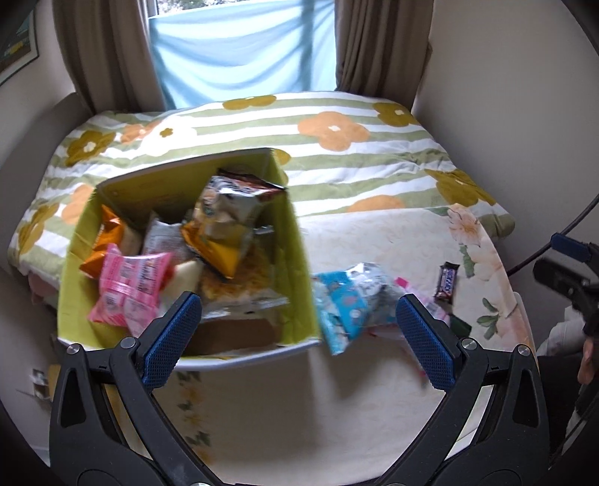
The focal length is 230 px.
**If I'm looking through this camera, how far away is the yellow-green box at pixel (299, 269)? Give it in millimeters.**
226

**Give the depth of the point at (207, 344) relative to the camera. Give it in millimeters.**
260

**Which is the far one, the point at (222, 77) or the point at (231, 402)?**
point at (222, 77)

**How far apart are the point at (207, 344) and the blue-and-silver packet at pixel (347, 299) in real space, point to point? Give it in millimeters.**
192

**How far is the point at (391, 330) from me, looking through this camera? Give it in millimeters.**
261

